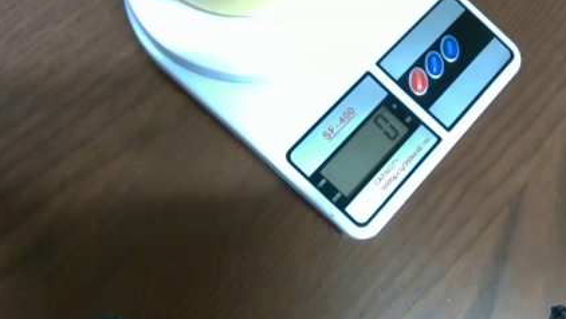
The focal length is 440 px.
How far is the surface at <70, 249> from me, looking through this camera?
24.0 cm
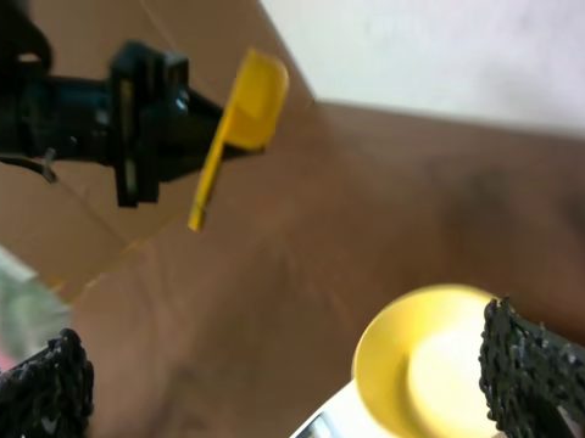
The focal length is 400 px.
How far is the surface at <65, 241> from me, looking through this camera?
90.6 cm
